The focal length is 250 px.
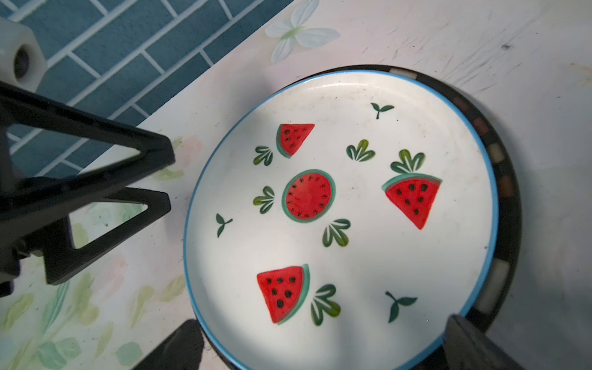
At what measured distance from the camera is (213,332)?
0.508 feet

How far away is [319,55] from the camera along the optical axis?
283 millimetres

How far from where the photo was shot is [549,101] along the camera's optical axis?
0.162 m

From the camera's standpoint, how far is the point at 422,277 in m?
0.132

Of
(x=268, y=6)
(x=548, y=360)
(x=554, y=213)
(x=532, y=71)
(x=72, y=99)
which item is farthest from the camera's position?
(x=268, y=6)

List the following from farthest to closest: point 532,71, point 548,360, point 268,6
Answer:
point 268,6 > point 532,71 > point 548,360

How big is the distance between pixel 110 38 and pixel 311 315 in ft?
1.286

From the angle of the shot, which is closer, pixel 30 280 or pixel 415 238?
pixel 415 238

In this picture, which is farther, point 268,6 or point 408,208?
point 268,6

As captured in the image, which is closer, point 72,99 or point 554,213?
point 554,213

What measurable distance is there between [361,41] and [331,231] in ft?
0.679

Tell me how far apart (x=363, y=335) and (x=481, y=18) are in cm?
27.4

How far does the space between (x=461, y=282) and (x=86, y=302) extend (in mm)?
315

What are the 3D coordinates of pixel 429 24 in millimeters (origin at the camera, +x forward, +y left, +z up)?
(238, -135, 150)

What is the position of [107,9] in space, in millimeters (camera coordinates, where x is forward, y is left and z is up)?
(322, 222, 195)

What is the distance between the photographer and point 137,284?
237 millimetres

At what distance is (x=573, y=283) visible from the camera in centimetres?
11.7

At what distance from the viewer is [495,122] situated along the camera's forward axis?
0.170 meters

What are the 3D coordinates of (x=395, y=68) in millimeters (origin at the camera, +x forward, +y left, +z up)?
(194, -81, 87)

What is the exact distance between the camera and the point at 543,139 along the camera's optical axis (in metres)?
0.152

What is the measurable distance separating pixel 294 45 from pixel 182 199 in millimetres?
213

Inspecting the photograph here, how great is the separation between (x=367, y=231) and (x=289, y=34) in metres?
0.272

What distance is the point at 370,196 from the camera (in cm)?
16.8
